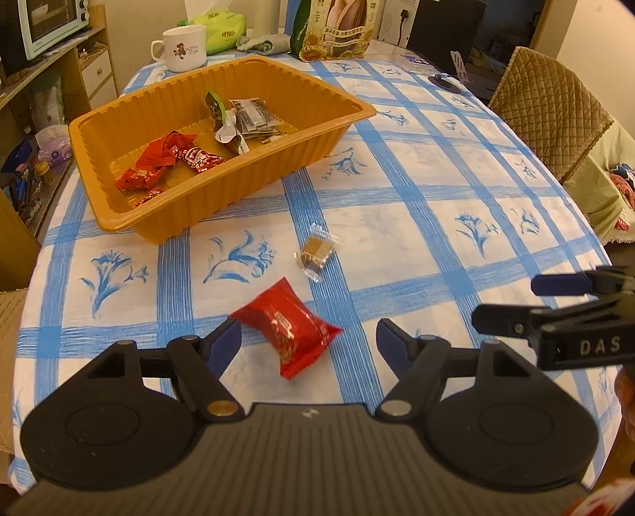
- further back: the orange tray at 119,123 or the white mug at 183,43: the white mug
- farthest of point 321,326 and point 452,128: point 452,128
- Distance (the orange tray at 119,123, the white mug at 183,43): 25.6 cm
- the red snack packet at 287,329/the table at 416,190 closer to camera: the red snack packet
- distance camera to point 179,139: 28.5 cm
